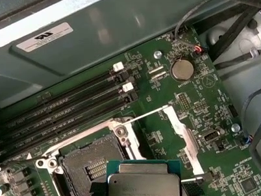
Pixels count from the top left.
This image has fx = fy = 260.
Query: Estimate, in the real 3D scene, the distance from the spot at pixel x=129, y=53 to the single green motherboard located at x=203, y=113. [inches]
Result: Somewhere around 3.6 in.
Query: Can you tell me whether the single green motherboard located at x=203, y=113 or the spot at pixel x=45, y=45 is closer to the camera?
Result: Looks like the spot at pixel x=45, y=45.
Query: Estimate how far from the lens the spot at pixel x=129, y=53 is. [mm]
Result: Roughly 250 mm from the viewpoint.
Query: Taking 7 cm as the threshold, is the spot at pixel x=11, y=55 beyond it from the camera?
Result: yes
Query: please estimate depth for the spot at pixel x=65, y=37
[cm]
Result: Looks like 15.2 cm.
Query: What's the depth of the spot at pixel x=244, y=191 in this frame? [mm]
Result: Approximately 243 mm.
